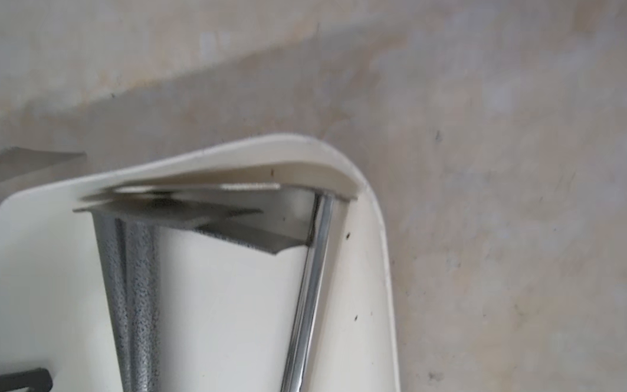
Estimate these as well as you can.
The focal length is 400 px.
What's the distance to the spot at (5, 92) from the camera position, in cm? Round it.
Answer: The depth is 33cm.
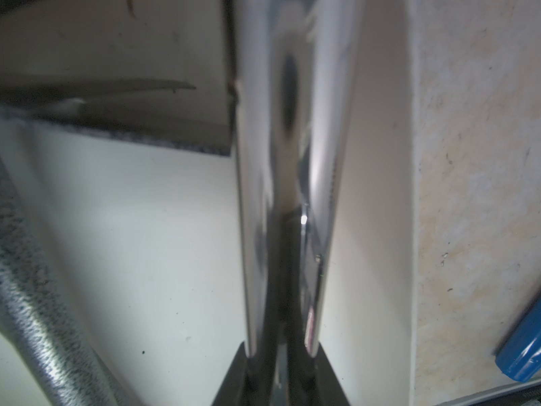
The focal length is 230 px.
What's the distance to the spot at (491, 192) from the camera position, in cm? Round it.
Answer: The depth is 15cm.
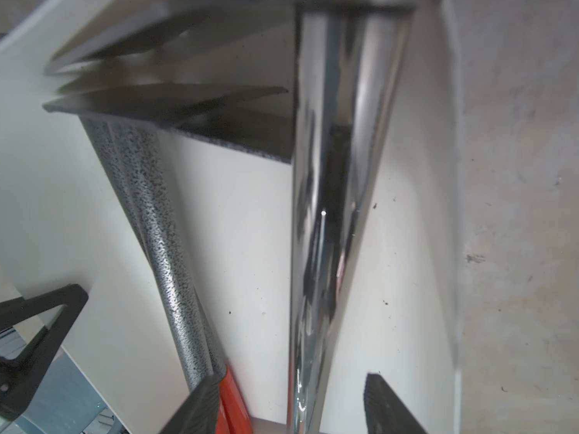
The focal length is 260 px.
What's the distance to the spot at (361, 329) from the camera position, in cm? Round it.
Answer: The depth is 19cm.
